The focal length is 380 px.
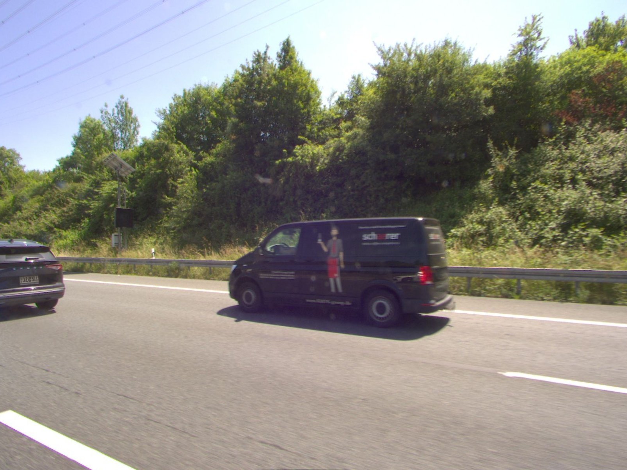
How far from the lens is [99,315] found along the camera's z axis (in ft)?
26.2

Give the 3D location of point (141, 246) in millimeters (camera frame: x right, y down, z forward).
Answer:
(-10801, 679, 23787)

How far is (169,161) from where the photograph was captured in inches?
1068

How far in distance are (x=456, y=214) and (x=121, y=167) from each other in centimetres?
1895

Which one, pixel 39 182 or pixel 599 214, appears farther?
pixel 39 182

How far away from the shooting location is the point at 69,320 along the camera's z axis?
24.4 feet

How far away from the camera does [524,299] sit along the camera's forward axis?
10.7m

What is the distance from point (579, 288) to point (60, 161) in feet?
168

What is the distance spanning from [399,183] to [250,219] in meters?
8.42

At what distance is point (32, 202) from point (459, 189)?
126ft

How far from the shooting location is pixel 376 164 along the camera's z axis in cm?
1989

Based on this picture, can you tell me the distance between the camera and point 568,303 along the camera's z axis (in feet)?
33.3

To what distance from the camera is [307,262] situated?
24.9 ft

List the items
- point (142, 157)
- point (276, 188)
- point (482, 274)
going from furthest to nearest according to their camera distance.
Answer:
1. point (142, 157)
2. point (276, 188)
3. point (482, 274)

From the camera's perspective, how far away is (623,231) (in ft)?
42.4

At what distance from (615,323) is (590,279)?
3.20 metres

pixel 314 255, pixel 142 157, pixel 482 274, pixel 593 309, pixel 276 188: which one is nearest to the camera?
pixel 314 255

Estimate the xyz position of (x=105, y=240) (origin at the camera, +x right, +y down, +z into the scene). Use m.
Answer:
(-14.87, 0.35, 26.97)

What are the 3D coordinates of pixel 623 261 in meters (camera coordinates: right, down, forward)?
(9.47, 0.79, 12.09)

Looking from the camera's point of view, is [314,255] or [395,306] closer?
[395,306]

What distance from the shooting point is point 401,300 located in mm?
6683

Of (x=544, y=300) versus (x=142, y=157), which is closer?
(x=544, y=300)

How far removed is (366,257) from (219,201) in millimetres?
17564
